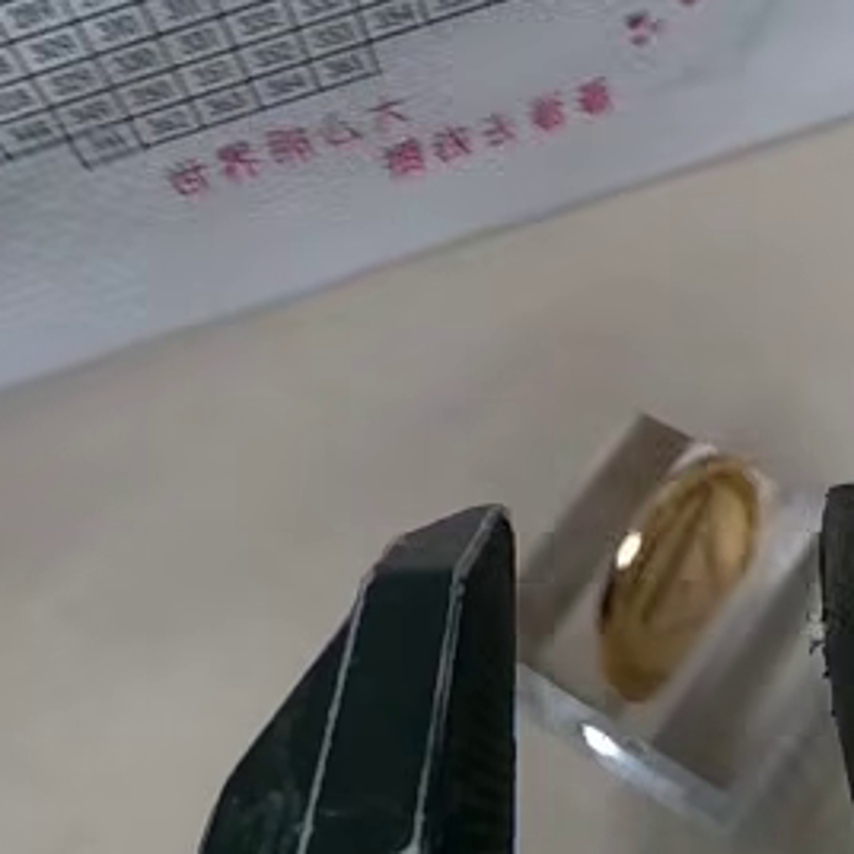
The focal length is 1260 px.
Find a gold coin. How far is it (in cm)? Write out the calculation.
Pixel: (683, 571)
Endpoints: (602, 672), (748, 467)
Span in pixels = √((748 - 602)² + (672 - 467)²) = 252 px
True span ≈ 2.5 cm
Distance = focal length × true span / span in pixels = 1260 × 2.5 / 252 = 12.5 cm
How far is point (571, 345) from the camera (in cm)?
14.9
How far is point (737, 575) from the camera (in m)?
0.127
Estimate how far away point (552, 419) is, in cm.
14.4
